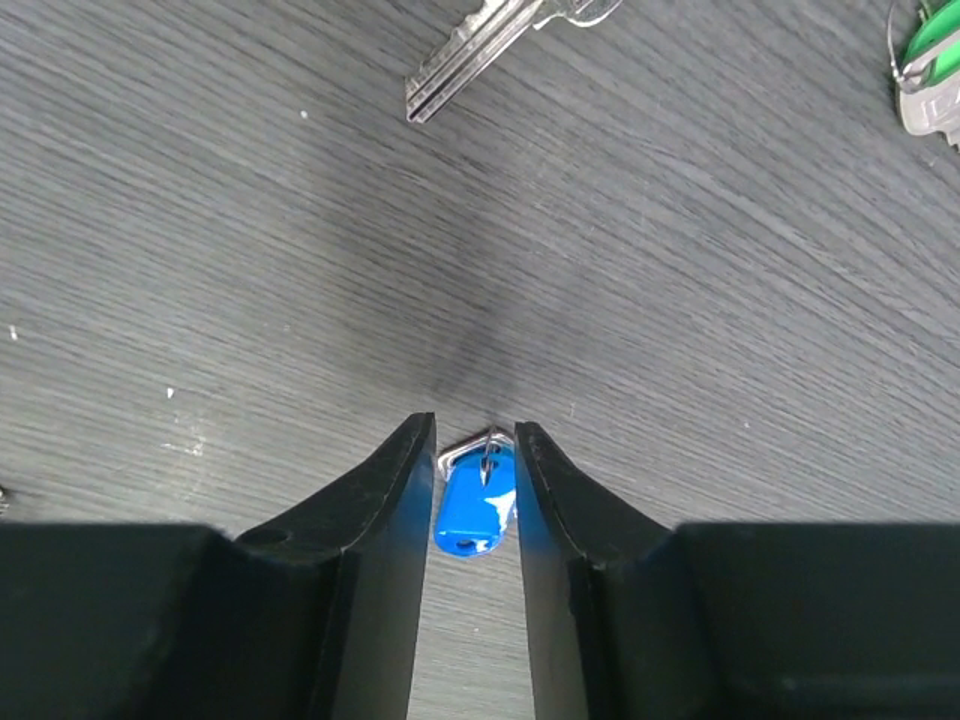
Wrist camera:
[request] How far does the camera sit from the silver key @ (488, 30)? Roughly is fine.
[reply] roughly 0.11 metres
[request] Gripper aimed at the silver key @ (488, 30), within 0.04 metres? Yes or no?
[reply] no
